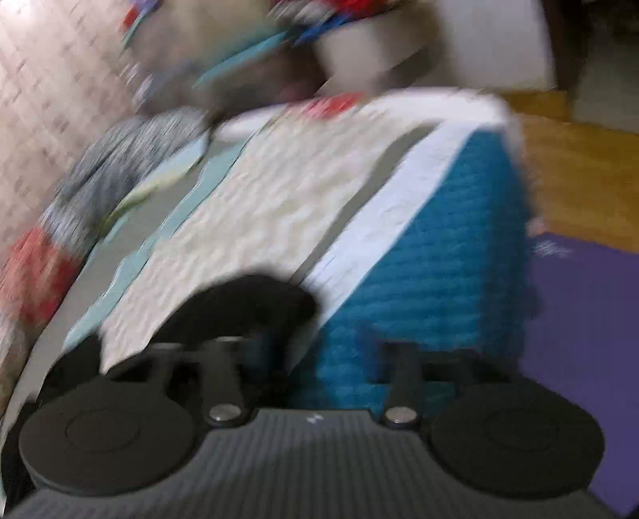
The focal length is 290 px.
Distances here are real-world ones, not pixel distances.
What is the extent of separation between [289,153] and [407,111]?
172 mm

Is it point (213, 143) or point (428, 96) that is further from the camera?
point (213, 143)

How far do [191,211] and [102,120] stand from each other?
1111 millimetres

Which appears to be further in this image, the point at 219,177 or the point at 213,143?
the point at 213,143

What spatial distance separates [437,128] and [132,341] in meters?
0.419

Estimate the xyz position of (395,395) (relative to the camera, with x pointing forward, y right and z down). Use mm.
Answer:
(62, 19, 33)

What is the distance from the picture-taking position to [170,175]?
23.89 inches

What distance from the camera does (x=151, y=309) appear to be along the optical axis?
1.019ft

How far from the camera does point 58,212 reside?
56.2 cm

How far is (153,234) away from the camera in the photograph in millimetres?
462

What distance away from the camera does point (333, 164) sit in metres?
0.327

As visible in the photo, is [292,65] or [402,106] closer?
[402,106]

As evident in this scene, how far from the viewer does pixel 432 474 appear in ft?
0.124

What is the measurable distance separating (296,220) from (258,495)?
0.263 meters

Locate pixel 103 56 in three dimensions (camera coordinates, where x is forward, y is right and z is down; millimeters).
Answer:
(873, -958, -911)

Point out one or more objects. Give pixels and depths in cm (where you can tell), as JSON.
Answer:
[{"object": "cream zigzag panel", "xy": [271, 200], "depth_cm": 33.3}, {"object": "pants", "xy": [247, 307]}, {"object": "wooden floor", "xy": [579, 167]}]

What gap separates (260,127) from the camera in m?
0.552

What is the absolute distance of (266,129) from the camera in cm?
51.2
